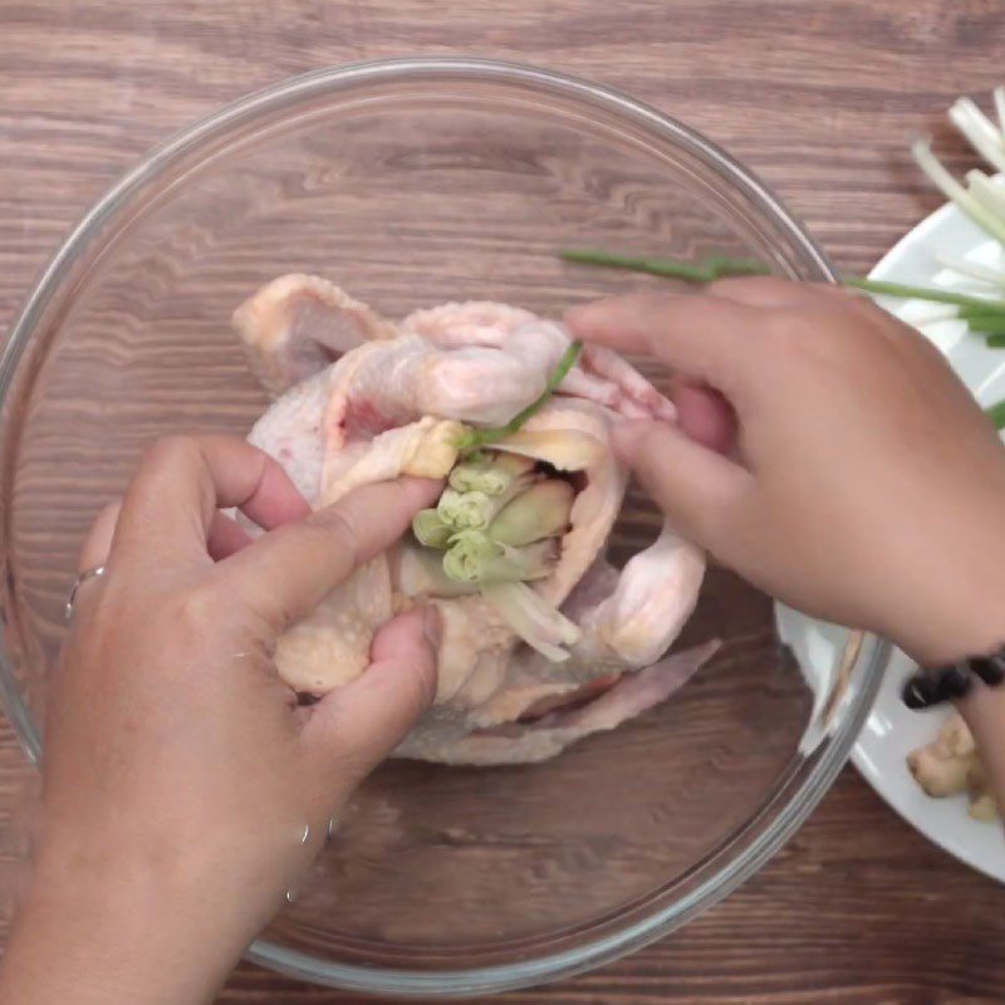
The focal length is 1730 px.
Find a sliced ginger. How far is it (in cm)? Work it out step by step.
Position in the image: (954, 769)
Endpoints: (932, 740), (991, 819)
Span in the image = sqrt((991 - 932)**2 + (819 - 740)**2) = 99 px
Real span ~ 3.9 cm
Distance from the camera = focal length * real span / span in the image = 1730 * 3.9 / 99 = 68.2 cm
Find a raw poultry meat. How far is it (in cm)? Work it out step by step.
Position in the image: (418, 430)
Endpoints: (302, 275), (614, 724)
Span in the image = sqrt((614 - 302)**2 + (724 - 275)**2) = 547 px
Real span ~ 20.2 cm
Distance from the camera = focal length * real span / span in the image = 1730 * 20.2 / 547 = 63.9 cm
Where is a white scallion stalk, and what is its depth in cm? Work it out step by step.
Position in the image: (533, 618)
Endpoints: (489, 583), (568, 653)
Span in the image = sqrt((568 - 489)**2 + (653 - 583)**2) = 106 px
Real span ~ 3.9 cm
Distance from the camera = focal length * real span / span in the image = 1730 * 3.9 / 106 = 63.7 cm
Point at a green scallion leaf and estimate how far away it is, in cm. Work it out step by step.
Position in the image: (667, 265)
Endpoints: (559, 255), (770, 270)
Span in the image = sqrt((770 - 559)**2 + (270 - 255)**2) = 212 px
Real span ~ 8.5 cm
Distance from the camera = focal length * real span / span in the image = 1730 * 8.5 / 212 = 69.4 cm
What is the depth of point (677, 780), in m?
0.703
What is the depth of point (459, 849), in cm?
69.7
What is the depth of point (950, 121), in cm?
72.9
